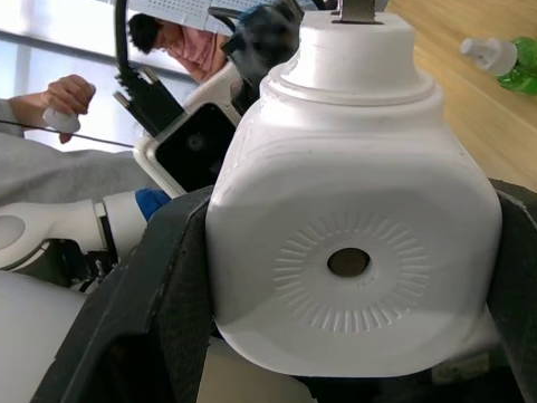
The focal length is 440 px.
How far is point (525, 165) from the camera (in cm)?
36.4
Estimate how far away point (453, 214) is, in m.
0.077
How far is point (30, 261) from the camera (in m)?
0.331
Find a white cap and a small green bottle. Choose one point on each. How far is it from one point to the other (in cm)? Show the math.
White cap: at (497, 55), depth ≈ 33.8 cm
Small green bottle: at (524, 65), depth ≈ 34.5 cm
Difference in the image plane ≈ 2.6 cm
Depth difference = 34.5 − 33.8 = 0.7 cm
Total distance = √(difference in the image plane² + depth difference²) = √(2.6² + 0.7²) = 2.7 cm
